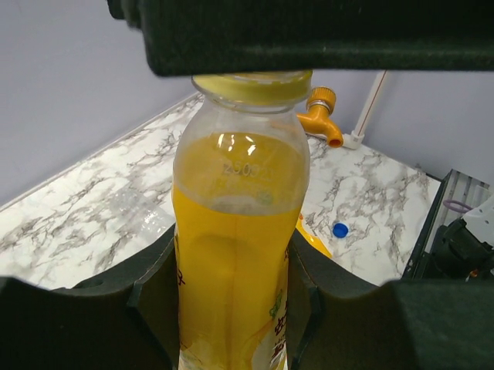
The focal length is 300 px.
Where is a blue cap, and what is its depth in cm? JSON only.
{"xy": [340, 229], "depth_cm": 62.9}
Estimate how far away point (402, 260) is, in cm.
60.3
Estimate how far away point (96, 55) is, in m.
0.63
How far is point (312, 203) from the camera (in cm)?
68.3
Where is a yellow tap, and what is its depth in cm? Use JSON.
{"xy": [316, 122], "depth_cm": 37.8}
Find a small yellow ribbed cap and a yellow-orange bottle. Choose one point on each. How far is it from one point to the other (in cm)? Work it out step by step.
Small yellow ribbed cap: at (259, 88), depth ≈ 7.0 cm
Yellow-orange bottle: at (241, 165), depth ≈ 7.9 cm
Offset in the image plane ≈ 1.8 cm
Depth offset = 7.9 - 7.0 = 0.9 cm
Distance = sqrt(offset in the image plane^2 + depth offset^2) = sqrt(1.8^2 + 0.9^2) = 2.0 cm
